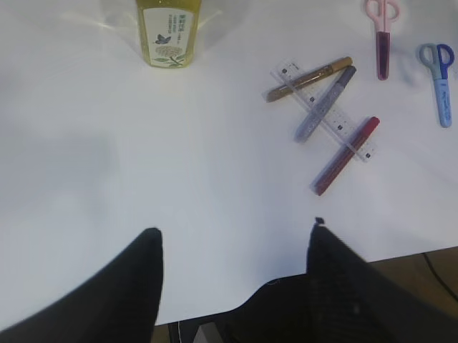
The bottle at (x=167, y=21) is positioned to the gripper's left.
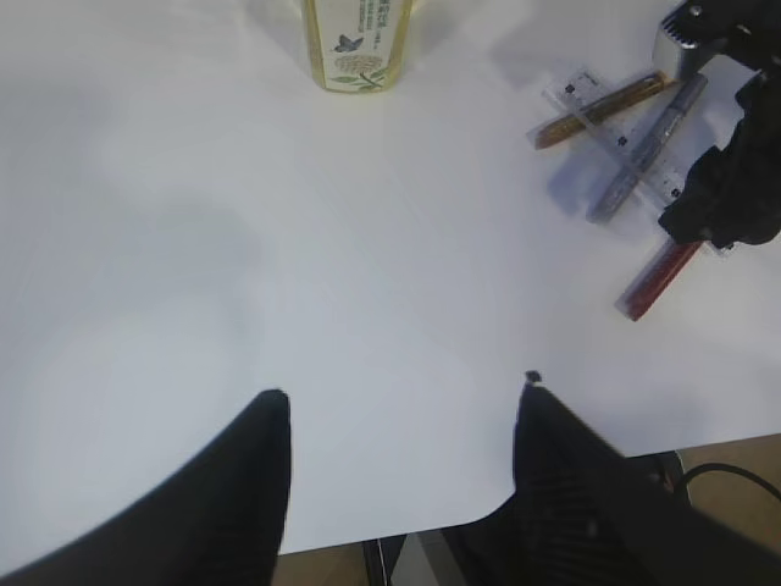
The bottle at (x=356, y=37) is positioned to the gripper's left.
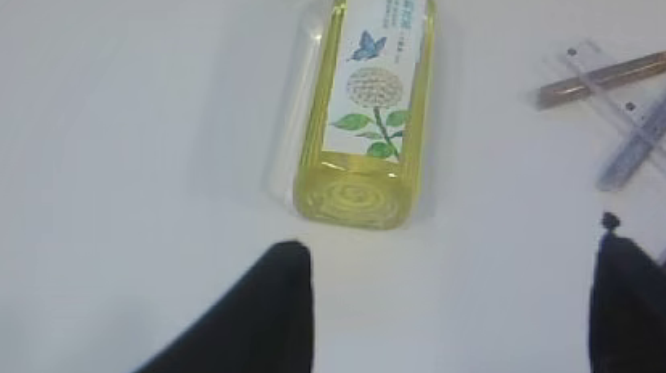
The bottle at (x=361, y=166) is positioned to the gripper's left.
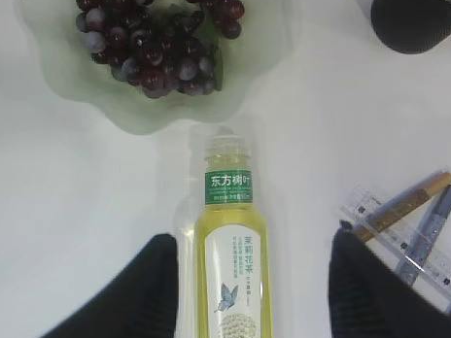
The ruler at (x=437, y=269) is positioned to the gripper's right.
